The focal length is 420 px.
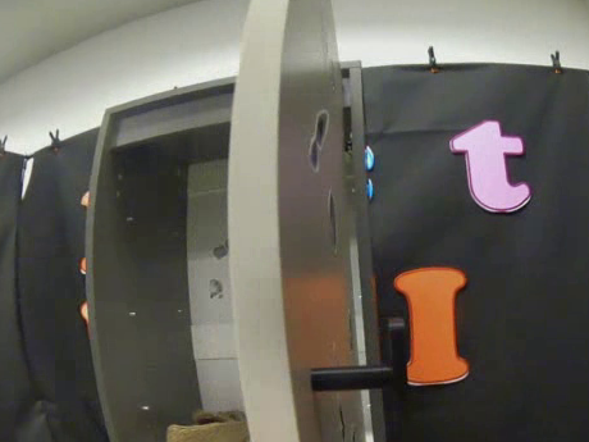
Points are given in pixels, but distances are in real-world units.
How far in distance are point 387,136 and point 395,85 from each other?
7.06 inches

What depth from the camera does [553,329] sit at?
752 mm

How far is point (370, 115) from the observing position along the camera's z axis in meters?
1.011

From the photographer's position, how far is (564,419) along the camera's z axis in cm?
68.2

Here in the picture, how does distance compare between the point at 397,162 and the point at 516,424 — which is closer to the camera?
the point at 516,424

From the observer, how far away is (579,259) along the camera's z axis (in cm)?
77.6

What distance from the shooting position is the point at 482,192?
0.884 m

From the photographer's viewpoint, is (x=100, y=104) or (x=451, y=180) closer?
(x=451, y=180)

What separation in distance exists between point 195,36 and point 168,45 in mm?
105

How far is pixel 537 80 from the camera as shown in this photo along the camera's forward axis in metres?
0.927

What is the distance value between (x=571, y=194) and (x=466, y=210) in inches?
10.27

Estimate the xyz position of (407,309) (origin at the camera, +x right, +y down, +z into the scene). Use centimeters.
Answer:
(24.2, 21.5, 85.7)

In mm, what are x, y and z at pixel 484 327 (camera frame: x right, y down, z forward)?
(405, 252, 803)

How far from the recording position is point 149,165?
0.698 m

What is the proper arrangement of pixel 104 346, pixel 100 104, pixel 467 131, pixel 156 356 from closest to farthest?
pixel 104 346
pixel 156 356
pixel 467 131
pixel 100 104

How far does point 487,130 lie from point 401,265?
0.436 meters

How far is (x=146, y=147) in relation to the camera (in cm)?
64.0

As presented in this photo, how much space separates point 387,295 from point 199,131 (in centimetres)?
55.8

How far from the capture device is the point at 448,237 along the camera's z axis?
879 millimetres

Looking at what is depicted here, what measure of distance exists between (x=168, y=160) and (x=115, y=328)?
370mm

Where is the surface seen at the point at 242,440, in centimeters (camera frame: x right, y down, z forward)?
(-10.3, 39.6, 59.5)

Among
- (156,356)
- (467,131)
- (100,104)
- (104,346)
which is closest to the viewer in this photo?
(104,346)

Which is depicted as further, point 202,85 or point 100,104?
point 100,104
